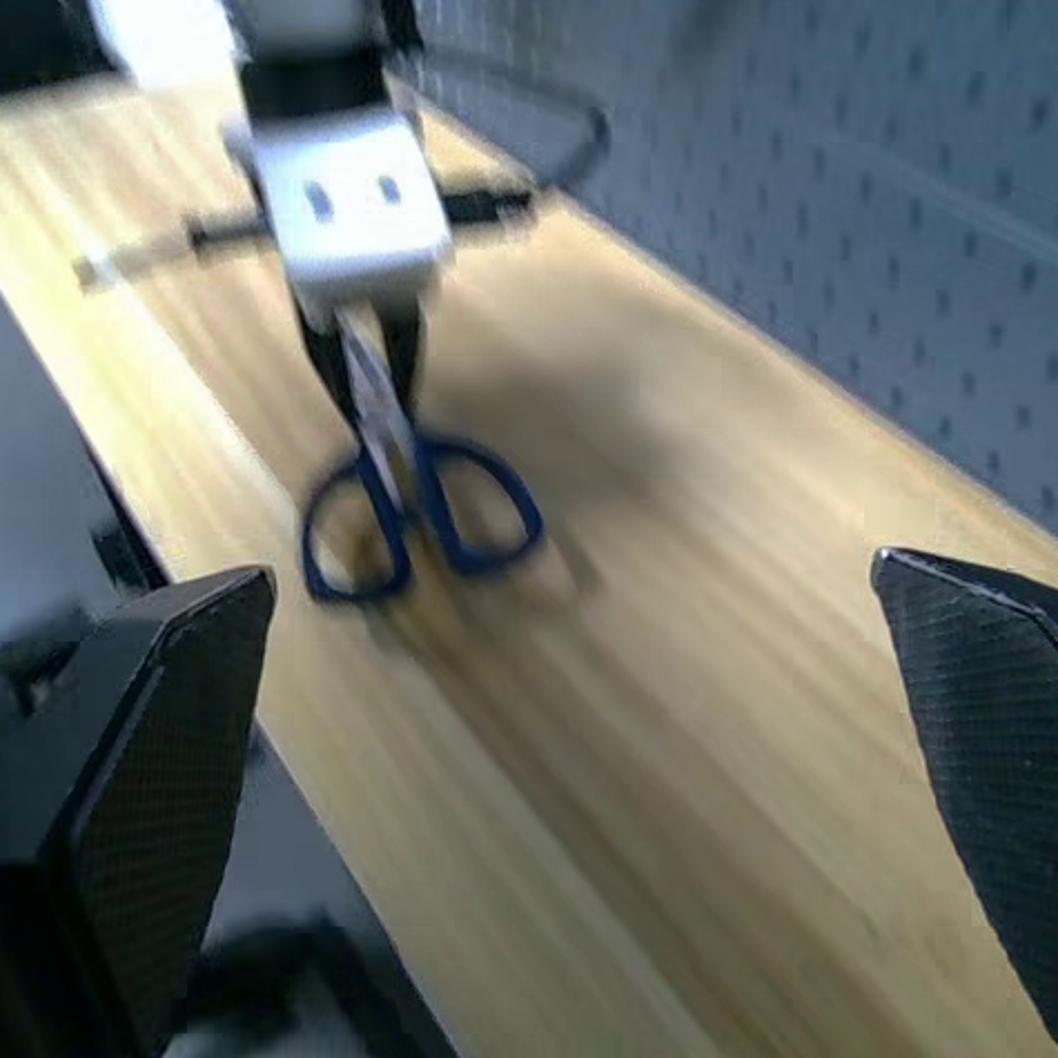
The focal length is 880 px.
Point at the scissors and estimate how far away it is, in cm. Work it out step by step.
Pixel: (390, 446)
Endpoints: (343, 461), (532, 497)
Apparent size = sqrt((532 - 343)**2 + (497 - 461)**2) = 192 px
Physical size ~ 7.4 cm
Distance from the camera = focal length * physical size / apparent size = 880 * 7.4 / 192 = 33.9 cm
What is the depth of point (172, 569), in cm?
31.9
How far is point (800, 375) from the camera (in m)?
0.41
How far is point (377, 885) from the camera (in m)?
0.24
